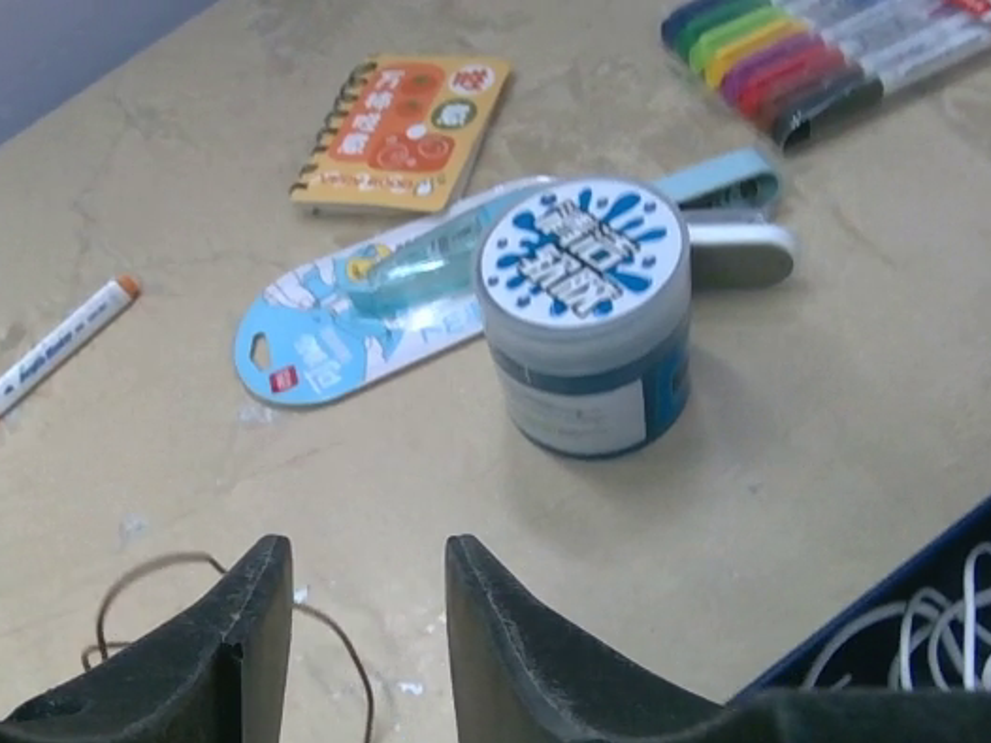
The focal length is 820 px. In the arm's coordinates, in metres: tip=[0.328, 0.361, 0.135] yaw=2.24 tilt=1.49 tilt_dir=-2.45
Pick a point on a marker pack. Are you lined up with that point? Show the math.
Marker pack: pixel (801, 61)
Spot straight below the gripper: (497, 734)
Offset right in the picture ~ 0.152 m
Offset up in the picture ~ 0.249 m
Picture right, in the arm's axes = (cos(yaw), sin(yaw)) = (cos(2.24), sin(2.24)) = (-0.620, 0.784)
Picture up, in the arm's axes = (-sin(yaw), cos(yaw)) = (-0.784, -0.620)
Move = offset right * picture right + offset up * picture up = 0.152 * (-0.620, 0.784) + 0.249 * (-0.784, -0.620) = (-0.289, -0.035) m
Goal = tip + move = (0.328, 0.361) + (-0.289, -0.035) = (0.039, 0.326) m
Length of the move = sqrt((-0.289)**2 + (-0.035)**2) = 0.291 m
Lined up (within 0.02 m)? 0.291 >= 0.02, so no
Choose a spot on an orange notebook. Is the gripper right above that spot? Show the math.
Orange notebook: pixel (402, 132)
Spot straight below the gripper: (497, 734)
Offset right in the picture ~ -0.017 m
Offset up in the picture ~ 0.277 m
Picture right, in the arm's axes = (cos(yaw), sin(yaw)) = (cos(2.24), sin(2.24)) = (-0.620, 0.784)
Picture up, in the arm's axes = (-sin(yaw), cos(yaw)) = (-0.784, -0.620)
Move = offset right * picture right + offset up * picture up = -0.017 * (-0.620, 0.784) + 0.277 * (-0.784, -0.620) = (-0.207, -0.185) m
Goal = tip + move = (0.328, 0.361) + (-0.207, -0.185) = (0.121, 0.176) m
Length of the move = sqrt((-0.207)**2 + (-0.185)**2) = 0.278 m
Lined up (within 0.02 m)? 0.278 >= 0.02, so no
